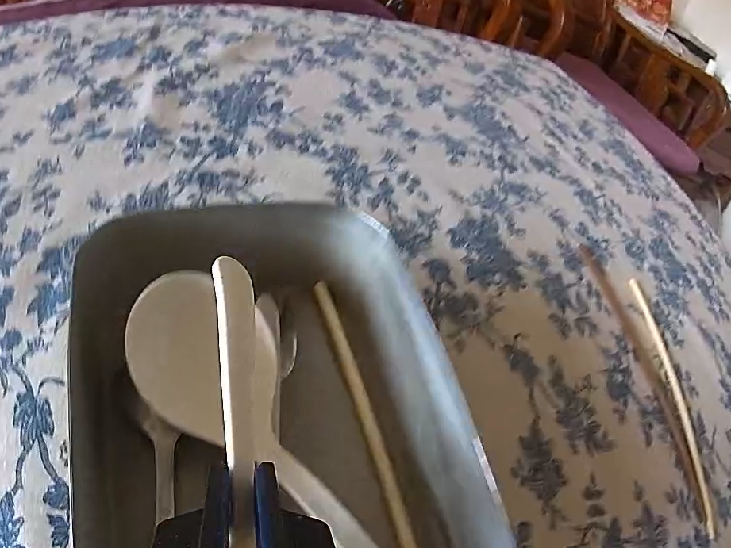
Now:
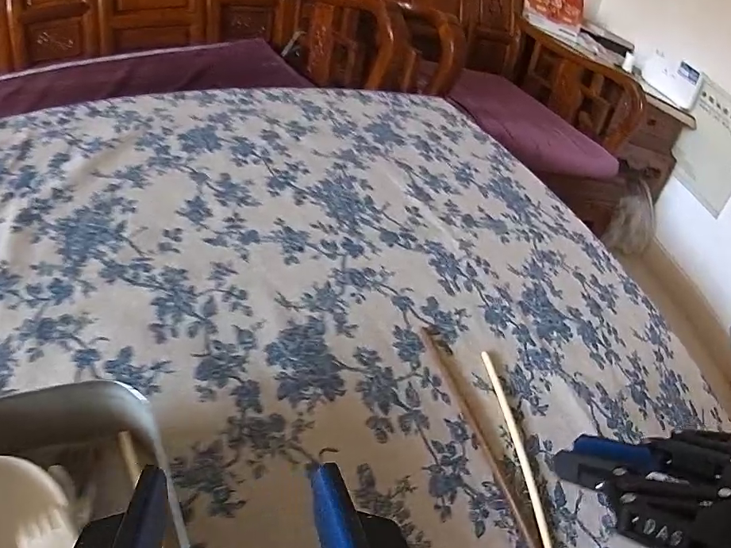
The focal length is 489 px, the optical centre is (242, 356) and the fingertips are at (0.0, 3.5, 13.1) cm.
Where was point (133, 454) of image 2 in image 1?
[334, 308]
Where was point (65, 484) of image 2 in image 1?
[272, 320]
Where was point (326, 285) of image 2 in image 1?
[491, 189]
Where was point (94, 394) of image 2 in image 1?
[308, 220]
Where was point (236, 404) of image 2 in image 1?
[430, 277]
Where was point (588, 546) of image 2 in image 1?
[723, 477]
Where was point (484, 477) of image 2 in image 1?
[646, 391]
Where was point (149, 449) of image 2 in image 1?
[357, 299]
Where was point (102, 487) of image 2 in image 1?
[301, 341]
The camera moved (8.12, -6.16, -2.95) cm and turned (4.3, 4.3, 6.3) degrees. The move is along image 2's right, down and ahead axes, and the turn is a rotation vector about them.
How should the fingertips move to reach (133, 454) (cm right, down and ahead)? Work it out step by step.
Match in image 1: (334, 308)
Lens distortion: small
Without the rotation = (334, 308) rotated by (-4.3, -4.3, -6.3) degrees = (292, 337)
Parallax in x = 292 − 133 = 159 px
Pixels from centre = 292 − 242 = 50 px
Depth = (focal length × move right − pixels from centre × move ahead) ÷ parallax = (489 × 8.12 − 50 × (-2.95)) ÷ 159 = (3970.68 − (-147.5)) ÷ 159 = 4118.18 ÷ 159 = 25.9 cm
Right of the camera ≈ -5.9 cm
Down from the camera ≈ 5.3 cm
Offset = (right, down, depth) − fingertips = (-5.9, 5.3, 25.9) − (0.0, 3.5, 13.1) = (-5.9, 1.8, 12.8) cm
Is that point where the fingertips would close? no
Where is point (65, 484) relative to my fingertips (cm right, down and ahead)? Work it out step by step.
Match in image 1: (272, 320)
Lens distortion: large, but it has little effect on this depth
Without the rotation = (272, 320) rotated by (-4.3, -4.3, -6.3) degrees = (233, 356)
Parallax in x = 233 − 65 = 168 px
Pixels from centre = 233 − 242 = -9 px
Depth = (focal length × move right − pixels from centre × move ahead) ÷ parallax = (489 × 8.12 − (-9) × (-2.95)) ÷ 168 = (3970.68 − 26.55) ÷ 168 = 3944.13 ÷ 168 = 23.5 cm
Right of the camera ≈ -9.1 cm
Down from the camera ≈ 6.6 cm
Offset = (right, down, depth) − fingertips = (-9.1, 6.6, 23.5) − (0.0, 3.5, 13.1) = (-9.1, 3.1, 10.4) cm
Is that point where the fingertips would close? no
